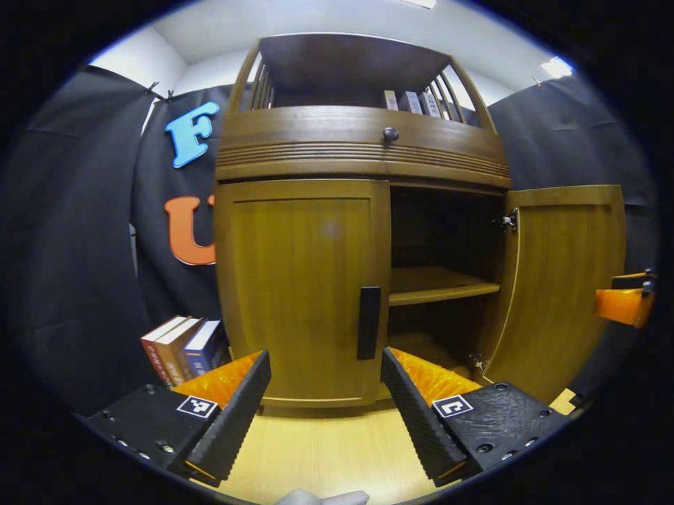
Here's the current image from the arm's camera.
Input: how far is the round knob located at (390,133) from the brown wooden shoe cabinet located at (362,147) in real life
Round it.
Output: Straight line: 5 cm.
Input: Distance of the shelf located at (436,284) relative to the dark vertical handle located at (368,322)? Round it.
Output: My estimate is 19 cm.
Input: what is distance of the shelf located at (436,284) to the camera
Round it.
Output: I'd estimate 43 cm.
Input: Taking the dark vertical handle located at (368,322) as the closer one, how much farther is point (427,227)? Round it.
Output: Roughly 34 cm farther from the camera.
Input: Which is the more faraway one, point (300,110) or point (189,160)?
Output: It would be point (189,160).
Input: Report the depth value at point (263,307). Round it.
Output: I'd say 33 cm.
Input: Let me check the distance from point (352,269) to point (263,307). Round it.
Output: 15 cm or so.
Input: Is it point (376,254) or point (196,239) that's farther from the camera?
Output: It would be point (196,239).
